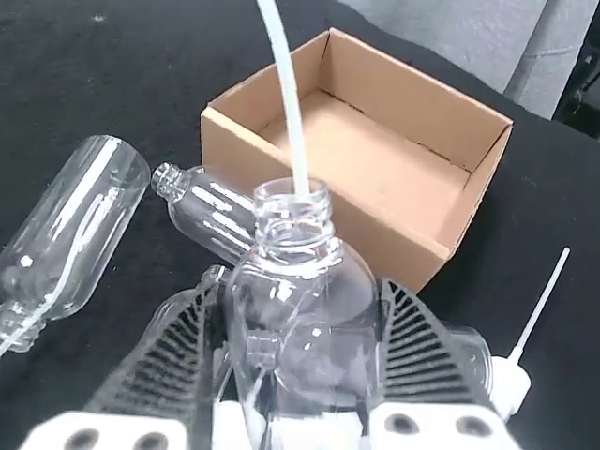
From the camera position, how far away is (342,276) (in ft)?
0.361

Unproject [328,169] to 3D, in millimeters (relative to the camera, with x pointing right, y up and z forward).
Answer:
(23, 35, 298)

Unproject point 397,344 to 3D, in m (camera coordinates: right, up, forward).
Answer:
(0.024, -0.029, 0.100)

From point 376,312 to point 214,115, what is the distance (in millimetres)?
169

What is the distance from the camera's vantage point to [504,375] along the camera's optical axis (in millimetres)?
220

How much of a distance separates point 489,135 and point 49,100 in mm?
308

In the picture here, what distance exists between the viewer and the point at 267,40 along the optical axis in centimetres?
38.3

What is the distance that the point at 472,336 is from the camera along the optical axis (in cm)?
22.3

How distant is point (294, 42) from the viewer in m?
0.388

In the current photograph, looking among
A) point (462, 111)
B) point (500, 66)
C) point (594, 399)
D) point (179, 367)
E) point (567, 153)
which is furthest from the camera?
point (500, 66)

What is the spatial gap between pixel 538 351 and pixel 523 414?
0.041m

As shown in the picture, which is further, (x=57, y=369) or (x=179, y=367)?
(x=57, y=369)

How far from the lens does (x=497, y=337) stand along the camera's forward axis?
24.2 cm

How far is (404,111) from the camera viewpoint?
0.327 meters

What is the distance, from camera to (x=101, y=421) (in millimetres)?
76

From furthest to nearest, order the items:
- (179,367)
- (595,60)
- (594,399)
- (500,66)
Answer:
(595,60), (500,66), (594,399), (179,367)

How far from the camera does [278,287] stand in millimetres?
108

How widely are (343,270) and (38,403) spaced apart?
0.528ft

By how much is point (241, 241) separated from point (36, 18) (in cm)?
27.9

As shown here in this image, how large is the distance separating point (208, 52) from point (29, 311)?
0.817 ft

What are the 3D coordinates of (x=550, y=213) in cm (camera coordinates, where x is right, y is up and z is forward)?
(18.6, 0.5, 31.2)

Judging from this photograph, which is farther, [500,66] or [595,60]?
[595,60]

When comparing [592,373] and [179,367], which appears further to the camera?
[592,373]
